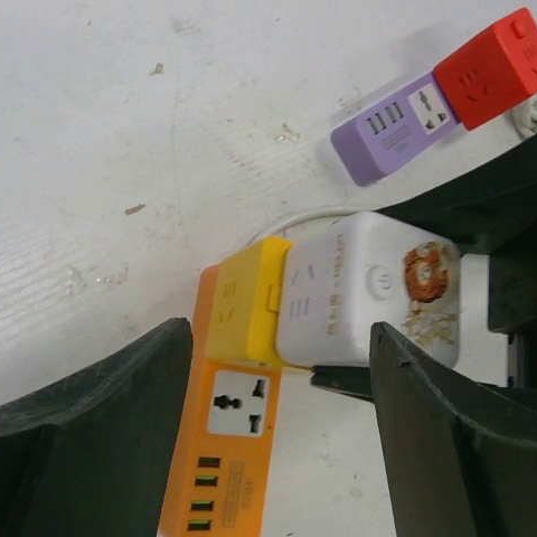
which is further from the gripper's fingertips, the purple power strip or the red plug? give the object's name.
=> The red plug.
In camera depth, does carrying the adapter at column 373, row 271 to the purple power strip take it farther from the lens or closer to the lens?
=> Farther.
right or left: where does the adapter have to go to get to the red plug?
=> Right.
From the red plug, is the adapter down or up in the frame?
=> Down.
